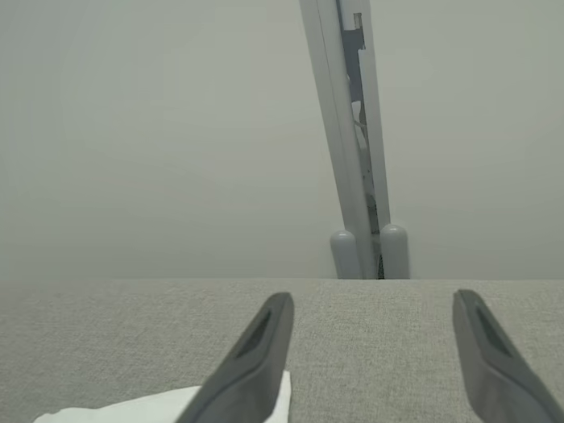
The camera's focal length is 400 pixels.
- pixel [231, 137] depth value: 21.8 in
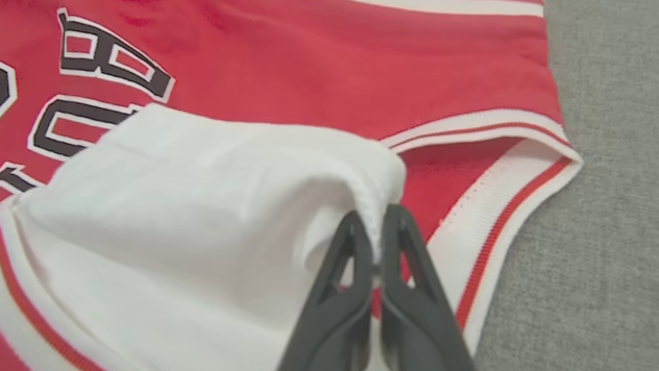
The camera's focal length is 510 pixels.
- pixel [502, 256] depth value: 5.3 in
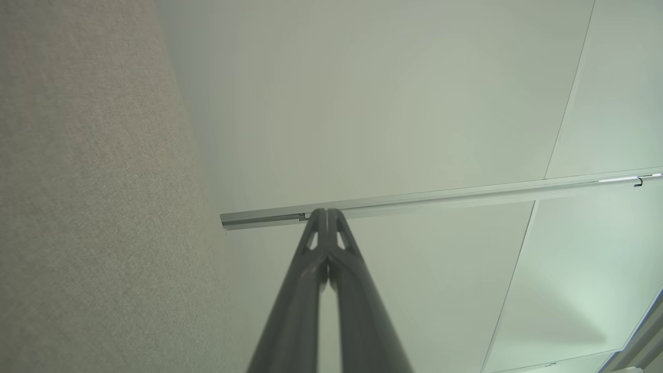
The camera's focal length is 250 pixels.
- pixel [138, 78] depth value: 9.2 in
